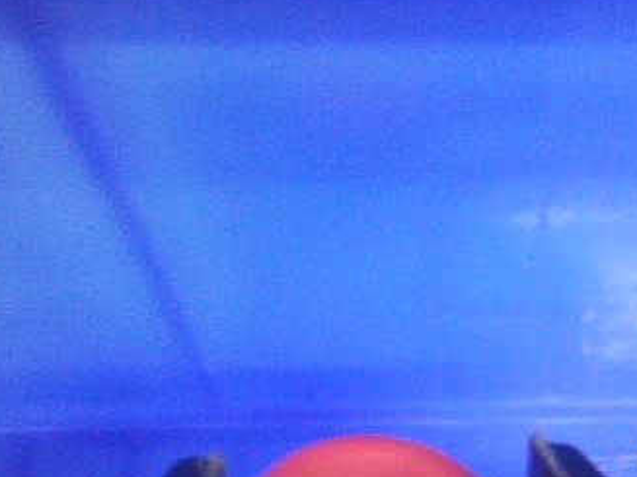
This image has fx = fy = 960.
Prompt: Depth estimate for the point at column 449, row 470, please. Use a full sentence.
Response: The point at column 449, row 470 appears at a camera distance of 110 millimeters.

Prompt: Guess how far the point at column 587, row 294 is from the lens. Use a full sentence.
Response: The point at column 587, row 294 appears at a camera distance of 153 millimeters.

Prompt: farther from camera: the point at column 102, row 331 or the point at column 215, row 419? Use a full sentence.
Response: Depth comparison of the point at column 102, row 331 and the point at column 215, row 419: the farther is the point at column 215, row 419.

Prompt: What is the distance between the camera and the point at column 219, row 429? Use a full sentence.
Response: The distance from the camera to the point at column 219, row 429 is 199 millimeters.

